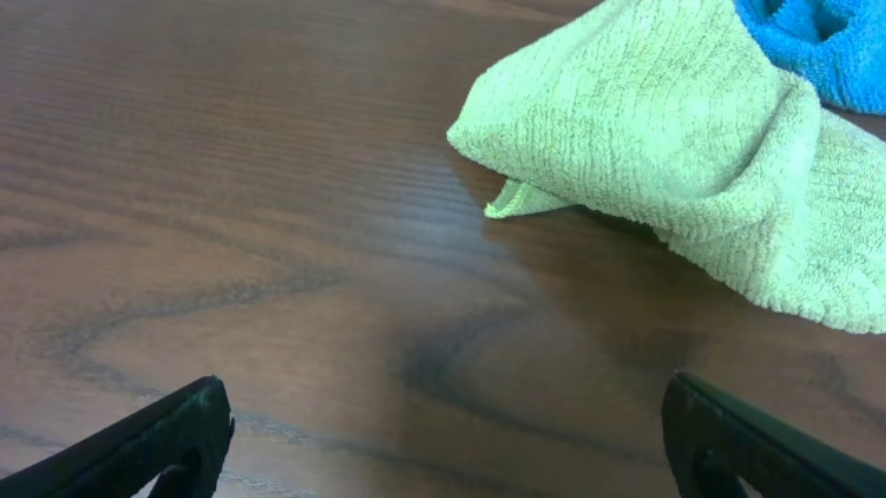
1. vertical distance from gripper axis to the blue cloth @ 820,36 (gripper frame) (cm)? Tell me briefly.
The blue cloth @ 820,36 is 7.5 centimetres up.
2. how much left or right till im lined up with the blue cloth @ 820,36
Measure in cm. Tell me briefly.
20.7 centimetres right to line up with the blue cloth @ 820,36.
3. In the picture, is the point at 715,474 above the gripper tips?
No.
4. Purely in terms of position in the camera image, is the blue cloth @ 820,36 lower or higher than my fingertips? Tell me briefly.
In the camera image, the blue cloth @ 820,36 appears higher than the fingertips.
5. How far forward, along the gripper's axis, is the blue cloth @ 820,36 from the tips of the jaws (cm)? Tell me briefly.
Around 19.9 centimetres forward.
